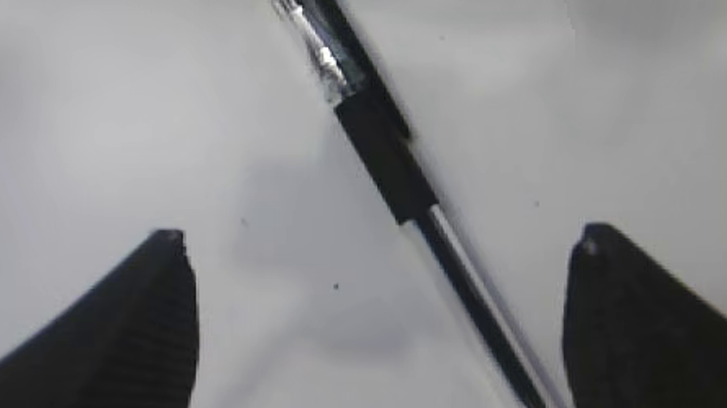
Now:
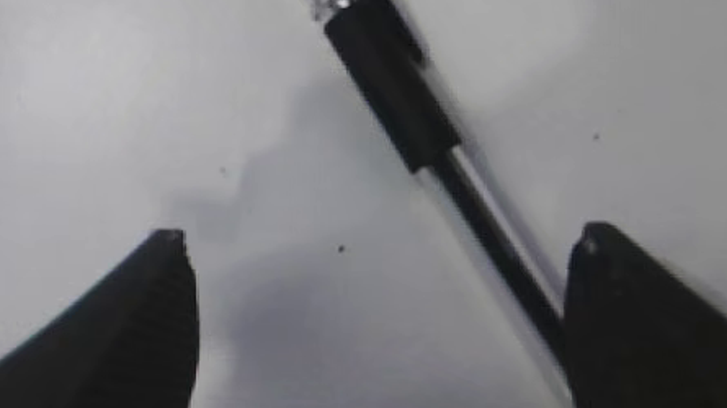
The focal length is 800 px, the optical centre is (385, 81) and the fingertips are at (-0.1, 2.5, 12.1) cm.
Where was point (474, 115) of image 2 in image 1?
[450, 183]
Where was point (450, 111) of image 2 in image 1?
[430, 178]
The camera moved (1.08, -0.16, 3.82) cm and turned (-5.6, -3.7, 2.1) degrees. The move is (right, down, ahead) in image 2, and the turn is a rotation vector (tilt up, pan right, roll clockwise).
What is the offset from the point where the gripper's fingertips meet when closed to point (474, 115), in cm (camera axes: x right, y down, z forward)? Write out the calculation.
Match in image 1: (450, 183)
Lens distortion: small
Without the rotation = (450, 183) rotated by (5.6, 3.7, -2.1) degrees = (504, 101)
Shift in x = 504 − 474 = 30 px
Pixels from centre = 504 − 385 = 119 px
Depth = (focal length × move right − pixels from centre × move ahead) / shift = (800 × 1.08 − 119 × 3.82) / 30 = (864 − 454.58) / 30 = 409.42 / 30 = 13.6 cm
Right of the camera = (x − centre x) × depth / focal length = (474 − 385) × 13.6 / 800 = 1.5 cm
Down from the camera = (y − centre y) × depth / focal length = (115 − 81) × 13.6 / 800 = 0.6 cm
From the fingertips = (right, down, depth) − fingertips = (1.5, 0.6, 13.6) − (-0.1, 2.5, 12.1) = (1.6, -1.9, 1.5) cm
If I closed now, would that point be between the fingertips? no
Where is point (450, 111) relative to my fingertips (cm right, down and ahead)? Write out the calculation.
Match in image 1: (430, 178)
Lens distortion: small
Without the rotation = (430, 178) rotated by (5.6, 3.7, -2.1) degrees = (484, 97)
Shift in x = 484 − 450 = 34 px
Pixels from centre = 484 − 385 = 99 px
Depth = (focal length × move right − pixels from centre × move ahead) / shift = (800 × 1.08 − 99 × 3.82) / 34 = (864 − 378.18) / 34 = 485.82 / 34 = 14.3 cm
Right of the camera = (x − centre x) × depth / focal length = (450 − 385) × 14.3 / 800 = 1.2 cm
Down from the camera = (y − centre y) × depth / focal length = (111 − 81) × 14.3 / 800 = 0.5 cm
From the fingertips = (right, down, depth) − fingertips = (1.2, 0.5, 14.3) − (-0.1, 2.5, 12.1) = (1.3, -2.0, 2.2) cm
If I closed now, would that point be between the fingertips? no
